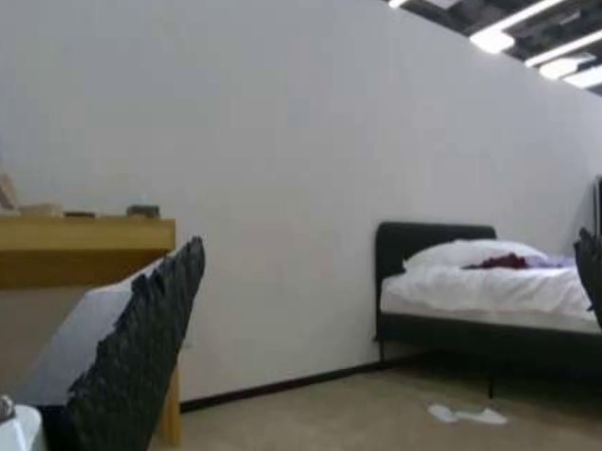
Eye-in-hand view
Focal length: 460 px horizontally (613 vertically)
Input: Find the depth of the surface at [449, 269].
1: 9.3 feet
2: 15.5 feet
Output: 1
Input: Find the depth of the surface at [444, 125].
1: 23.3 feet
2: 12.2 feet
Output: 2
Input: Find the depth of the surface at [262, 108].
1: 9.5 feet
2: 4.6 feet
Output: 1
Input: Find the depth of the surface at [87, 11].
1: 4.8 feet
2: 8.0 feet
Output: 2
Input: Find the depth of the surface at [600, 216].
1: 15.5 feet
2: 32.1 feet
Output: 1
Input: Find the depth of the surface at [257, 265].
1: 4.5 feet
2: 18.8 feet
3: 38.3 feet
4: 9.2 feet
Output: 4
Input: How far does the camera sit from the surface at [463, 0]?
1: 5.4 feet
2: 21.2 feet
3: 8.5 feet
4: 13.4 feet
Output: 2
